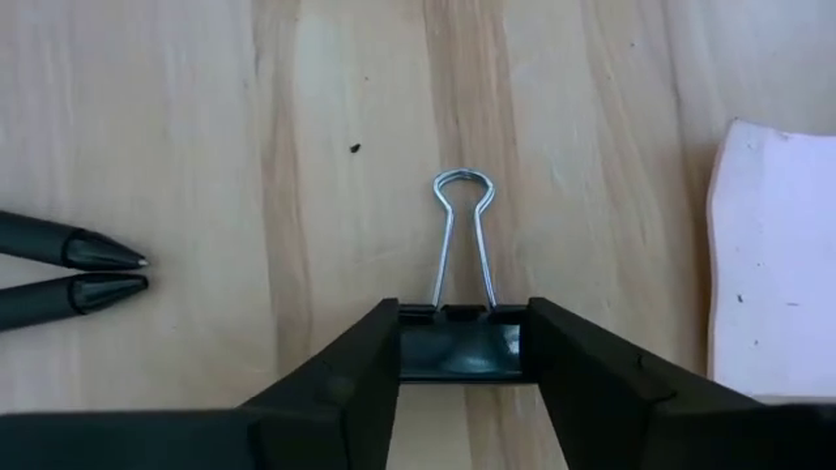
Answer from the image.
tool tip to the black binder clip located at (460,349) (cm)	1.3
